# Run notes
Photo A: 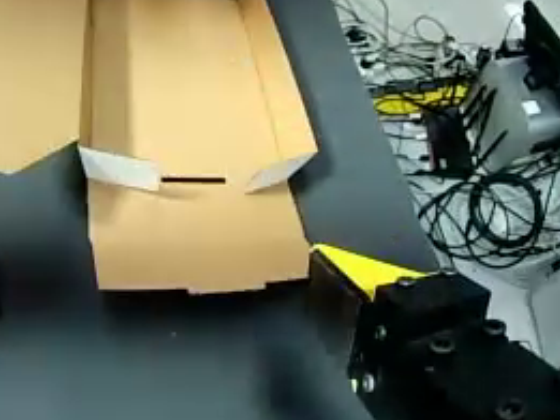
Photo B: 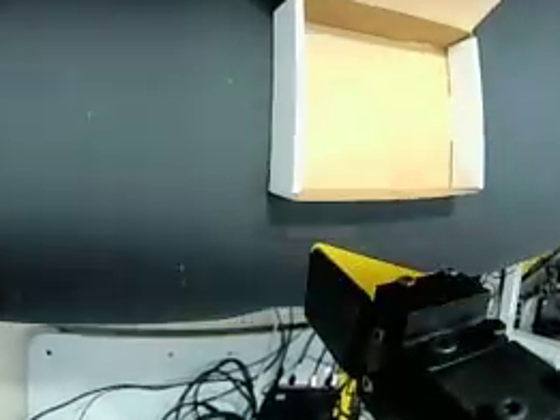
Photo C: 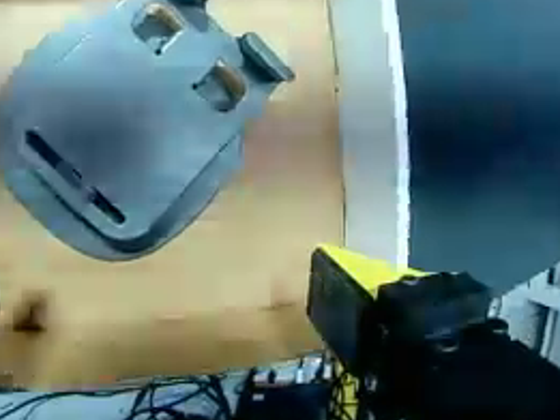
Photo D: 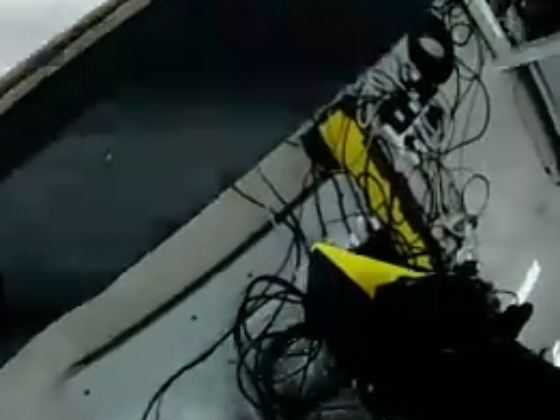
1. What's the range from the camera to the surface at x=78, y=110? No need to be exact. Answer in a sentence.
The estimated depth of the surface at x=78, y=110 from the camera is 191 mm.
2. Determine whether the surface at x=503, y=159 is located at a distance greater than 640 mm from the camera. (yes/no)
Yes
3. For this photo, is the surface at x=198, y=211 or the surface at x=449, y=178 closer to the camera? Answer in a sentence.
Between the surface at x=198, y=211 and the surface at x=449, y=178, the one that comes first in depth is the surface at x=198, y=211.
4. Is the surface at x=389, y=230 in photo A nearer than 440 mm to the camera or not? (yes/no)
Yes
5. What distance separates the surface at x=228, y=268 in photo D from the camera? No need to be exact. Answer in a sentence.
The surface at x=228, y=268 in photo D lies at roughly 953 mm from the camera.
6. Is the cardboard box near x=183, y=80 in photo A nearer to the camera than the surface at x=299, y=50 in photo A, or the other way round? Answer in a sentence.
Between the surface at x=299, y=50 in photo A and the cardboard box near x=183, y=80 in photo A, the lens is nearest to the cardboard box near x=183, y=80 in photo A.
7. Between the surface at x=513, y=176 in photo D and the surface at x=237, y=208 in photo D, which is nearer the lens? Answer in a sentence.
Between the surface at x=237, y=208 in photo D and the surface at x=513, y=176 in photo D, the one closer to the camera is the surface at x=237, y=208 in photo D.
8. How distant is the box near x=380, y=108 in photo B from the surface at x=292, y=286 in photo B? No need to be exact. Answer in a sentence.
The direct distance between the surface at x=292, y=286 in photo B and the box near x=380, y=108 in photo B works out to 162 mm.
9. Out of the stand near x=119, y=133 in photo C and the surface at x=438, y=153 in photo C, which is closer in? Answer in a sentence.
Between the stand near x=119, y=133 in photo C and the surface at x=438, y=153 in photo C, the lens is nearest to the stand near x=119, y=133 in photo C.
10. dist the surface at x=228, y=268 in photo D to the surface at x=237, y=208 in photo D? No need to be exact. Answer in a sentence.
The surface at x=228, y=268 in photo D and the surface at x=237, y=208 in photo D sit about 133 mm from each other.
